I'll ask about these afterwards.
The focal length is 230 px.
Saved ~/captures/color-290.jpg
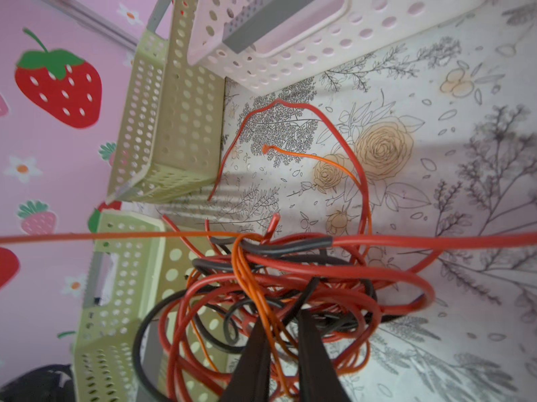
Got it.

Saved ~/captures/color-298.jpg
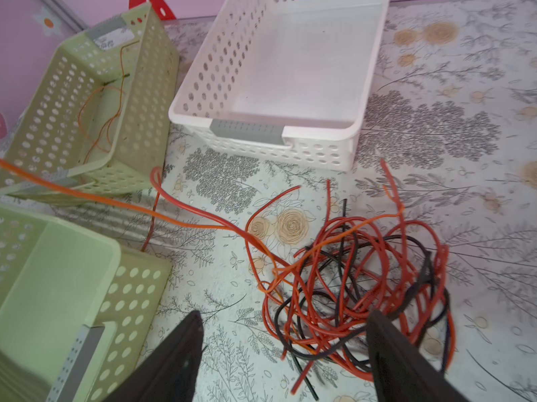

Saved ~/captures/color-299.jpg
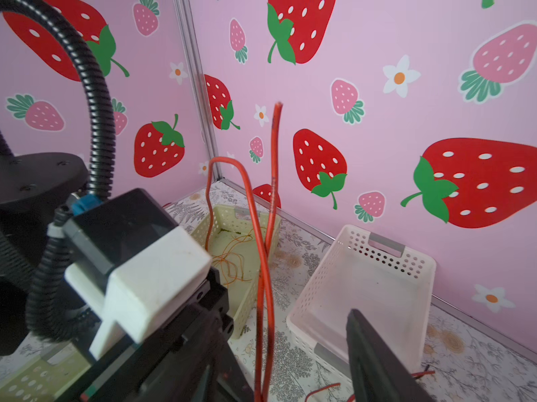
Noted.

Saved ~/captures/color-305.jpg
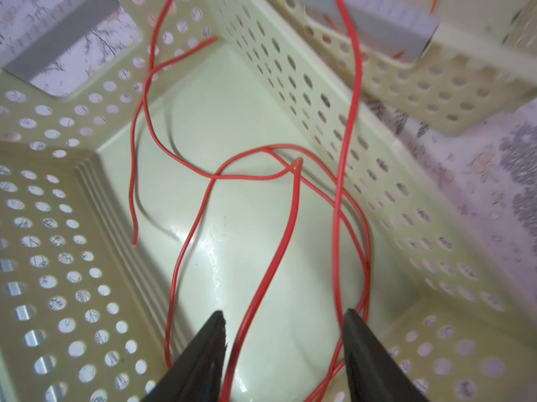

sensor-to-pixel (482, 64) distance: 97 mm.
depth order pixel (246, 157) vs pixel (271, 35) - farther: Pixel (246, 157).
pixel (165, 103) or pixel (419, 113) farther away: Pixel (165, 103).
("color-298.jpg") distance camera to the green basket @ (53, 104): 407 mm.
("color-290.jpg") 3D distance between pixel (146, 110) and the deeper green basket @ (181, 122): 263 mm.
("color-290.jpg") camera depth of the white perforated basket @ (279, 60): 184 mm.
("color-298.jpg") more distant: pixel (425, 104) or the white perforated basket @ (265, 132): Pixel (425, 104).
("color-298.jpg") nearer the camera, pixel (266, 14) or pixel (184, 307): Pixel (184, 307).
